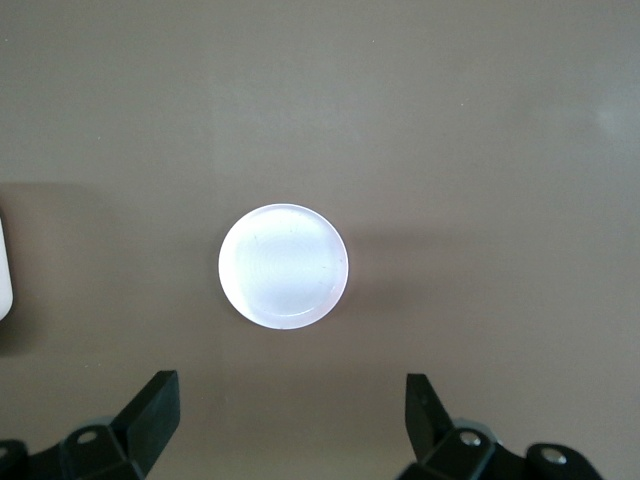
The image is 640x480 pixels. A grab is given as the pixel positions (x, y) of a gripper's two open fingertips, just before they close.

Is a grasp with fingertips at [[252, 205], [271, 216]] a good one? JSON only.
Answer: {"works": false, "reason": "slips"}

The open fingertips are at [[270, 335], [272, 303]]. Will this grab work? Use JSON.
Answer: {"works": true}

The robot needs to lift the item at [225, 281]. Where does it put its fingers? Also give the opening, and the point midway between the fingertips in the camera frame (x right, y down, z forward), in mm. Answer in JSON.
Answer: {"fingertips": [[269, 195], [270, 225]], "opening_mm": 43, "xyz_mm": [-75, -45, 552]}

